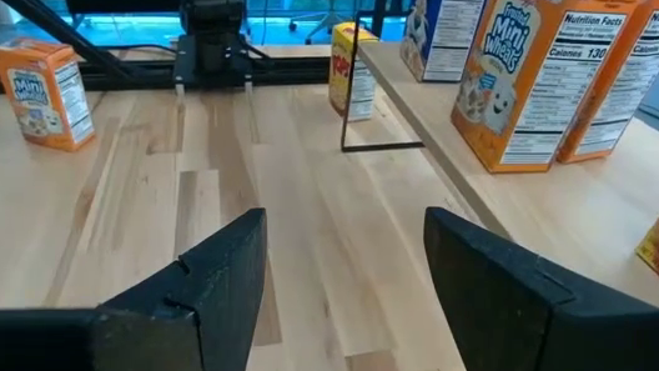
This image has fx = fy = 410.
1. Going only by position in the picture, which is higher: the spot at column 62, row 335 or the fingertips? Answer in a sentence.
In the picture, the fingertips appear higher than the spot at column 62, row 335.
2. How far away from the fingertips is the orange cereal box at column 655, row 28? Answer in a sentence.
It's 23 cm.
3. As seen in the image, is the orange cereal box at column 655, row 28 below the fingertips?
No.
